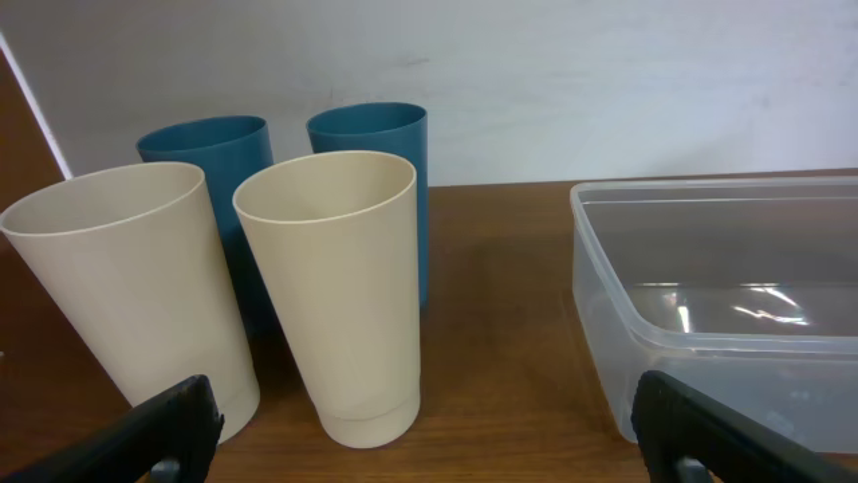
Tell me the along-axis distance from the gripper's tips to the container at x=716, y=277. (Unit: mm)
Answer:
259 mm
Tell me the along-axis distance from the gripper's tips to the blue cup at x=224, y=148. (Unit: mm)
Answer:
210 mm
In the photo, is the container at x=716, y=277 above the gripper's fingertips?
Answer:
yes
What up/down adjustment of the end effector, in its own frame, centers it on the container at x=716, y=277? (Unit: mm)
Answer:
down 123 mm
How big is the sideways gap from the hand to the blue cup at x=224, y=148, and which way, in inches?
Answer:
left 5.3 in
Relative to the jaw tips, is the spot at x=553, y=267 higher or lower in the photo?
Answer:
higher
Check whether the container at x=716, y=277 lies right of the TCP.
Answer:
yes
